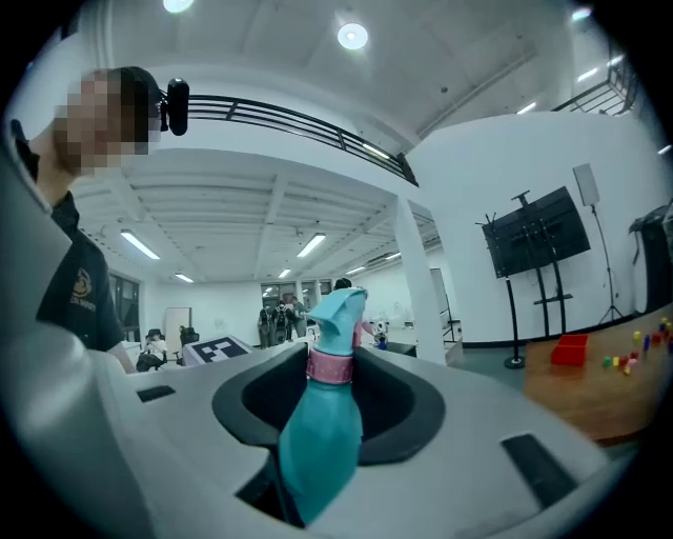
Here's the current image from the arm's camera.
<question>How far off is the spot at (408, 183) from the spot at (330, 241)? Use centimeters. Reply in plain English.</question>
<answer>Straight-line distance, the spot at (330, 241) to the spot at (408, 183): 203.0 centimeters.</answer>
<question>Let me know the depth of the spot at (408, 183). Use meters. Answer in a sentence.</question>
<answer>The z-distance from the camera to the spot at (408, 183) is 2.081 meters.</answer>
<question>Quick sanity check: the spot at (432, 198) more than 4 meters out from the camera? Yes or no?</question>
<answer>no</answer>
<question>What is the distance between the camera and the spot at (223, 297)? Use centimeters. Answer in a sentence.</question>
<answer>The estimated depth of the spot at (223, 297) from the camera is 446.8 centimeters.</answer>
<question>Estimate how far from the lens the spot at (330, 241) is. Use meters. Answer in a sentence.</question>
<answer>Along the camera's viewing axis, the spot at (330, 241) is 3.601 meters out.</answer>
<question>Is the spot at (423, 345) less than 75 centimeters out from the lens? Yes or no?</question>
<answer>no</answer>
